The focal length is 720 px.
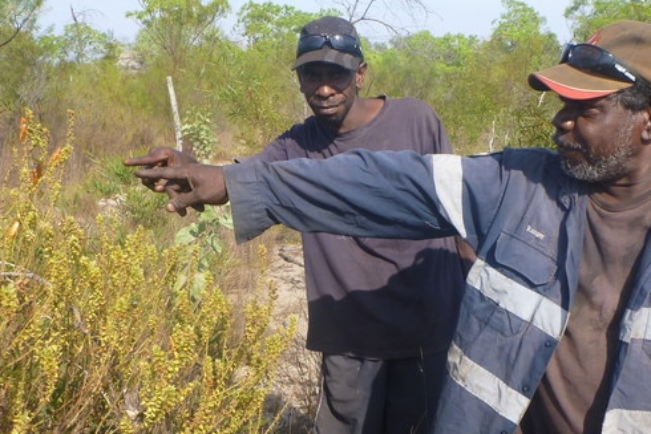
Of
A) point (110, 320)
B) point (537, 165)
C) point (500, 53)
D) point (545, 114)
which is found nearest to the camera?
point (110, 320)

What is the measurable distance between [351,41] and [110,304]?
1.57 m

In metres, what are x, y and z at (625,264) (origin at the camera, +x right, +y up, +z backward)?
(0.72, -0.12, -1.74)

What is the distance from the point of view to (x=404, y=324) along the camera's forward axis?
2.61 m

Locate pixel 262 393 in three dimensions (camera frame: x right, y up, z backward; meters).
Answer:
(-0.15, -0.43, -1.75)

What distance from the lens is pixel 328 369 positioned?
2.70 m

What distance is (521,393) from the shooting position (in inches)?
68.9

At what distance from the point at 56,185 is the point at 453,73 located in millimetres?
19880

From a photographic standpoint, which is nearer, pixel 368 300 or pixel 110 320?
pixel 110 320

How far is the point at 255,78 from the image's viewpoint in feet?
39.7

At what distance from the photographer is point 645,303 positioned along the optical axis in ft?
5.38

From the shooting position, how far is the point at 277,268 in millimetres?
6851

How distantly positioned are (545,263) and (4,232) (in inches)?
58.3

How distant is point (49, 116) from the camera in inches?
486

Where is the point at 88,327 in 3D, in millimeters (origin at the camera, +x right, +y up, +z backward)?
(-535, -249, -1623)

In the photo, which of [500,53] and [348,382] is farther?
[500,53]

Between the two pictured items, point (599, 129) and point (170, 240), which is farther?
point (170, 240)

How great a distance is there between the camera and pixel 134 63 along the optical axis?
100 feet

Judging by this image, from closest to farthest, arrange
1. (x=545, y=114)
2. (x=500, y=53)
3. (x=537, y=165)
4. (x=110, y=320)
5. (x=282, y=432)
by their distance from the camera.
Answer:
(x=110, y=320), (x=537, y=165), (x=282, y=432), (x=545, y=114), (x=500, y=53)

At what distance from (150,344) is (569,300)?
4.01 feet

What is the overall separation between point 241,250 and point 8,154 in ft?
14.2

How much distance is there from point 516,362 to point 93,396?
1.01 metres

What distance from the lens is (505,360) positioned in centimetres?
177
